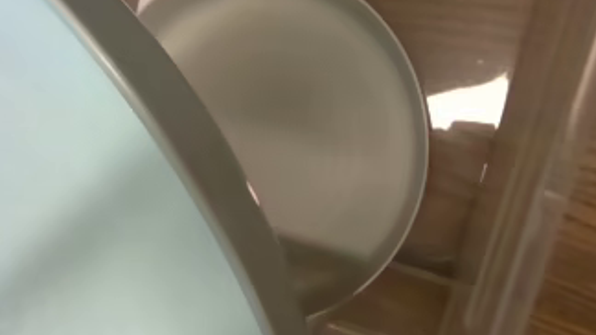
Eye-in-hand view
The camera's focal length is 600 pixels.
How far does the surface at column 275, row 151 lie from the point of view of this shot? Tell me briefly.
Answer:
Approximately 0.328 meters.
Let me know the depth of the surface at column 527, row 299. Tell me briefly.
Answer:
Maybe 0.298 meters.
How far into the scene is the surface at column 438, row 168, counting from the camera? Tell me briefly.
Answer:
0.309 meters from the camera.
